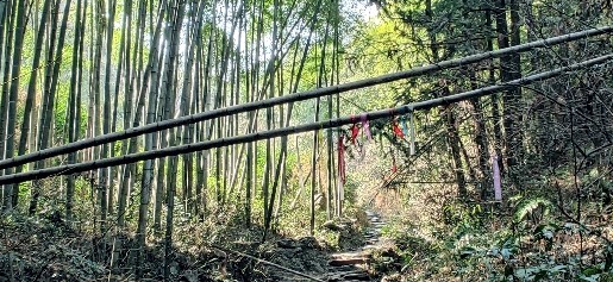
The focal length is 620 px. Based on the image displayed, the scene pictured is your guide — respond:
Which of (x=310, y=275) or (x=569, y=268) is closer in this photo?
(x=569, y=268)

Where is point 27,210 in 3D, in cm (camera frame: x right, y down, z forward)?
(-235, 58, 537)

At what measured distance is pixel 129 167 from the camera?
679 cm

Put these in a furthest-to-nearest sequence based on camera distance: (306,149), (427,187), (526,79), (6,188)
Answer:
(306,149)
(427,187)
(6,188)
(526,79)

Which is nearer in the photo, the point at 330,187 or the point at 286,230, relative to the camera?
the point at 286,230

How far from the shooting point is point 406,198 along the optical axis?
9.18m

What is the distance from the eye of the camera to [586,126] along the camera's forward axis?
350cm

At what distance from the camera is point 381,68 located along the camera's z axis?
1102 cm

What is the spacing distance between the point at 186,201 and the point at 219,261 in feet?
3.85

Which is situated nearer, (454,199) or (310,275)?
(454,199)

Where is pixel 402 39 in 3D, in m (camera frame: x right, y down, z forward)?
(1.46, -1.52, 9.24)

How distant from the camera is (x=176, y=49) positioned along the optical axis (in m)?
6.34

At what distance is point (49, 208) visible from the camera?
5445 mm

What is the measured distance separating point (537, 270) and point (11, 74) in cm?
513

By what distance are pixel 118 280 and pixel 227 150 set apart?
25.6ft

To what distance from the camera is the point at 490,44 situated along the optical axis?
6533 millimetres

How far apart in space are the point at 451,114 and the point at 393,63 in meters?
3.68

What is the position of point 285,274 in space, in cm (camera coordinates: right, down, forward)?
(-28, 177, 826)

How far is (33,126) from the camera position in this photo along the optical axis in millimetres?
9432

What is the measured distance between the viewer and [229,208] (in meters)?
9.53

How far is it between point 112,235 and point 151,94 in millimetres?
1439

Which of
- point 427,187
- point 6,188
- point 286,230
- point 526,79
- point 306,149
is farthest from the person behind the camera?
point 306,149

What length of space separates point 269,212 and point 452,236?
425cm
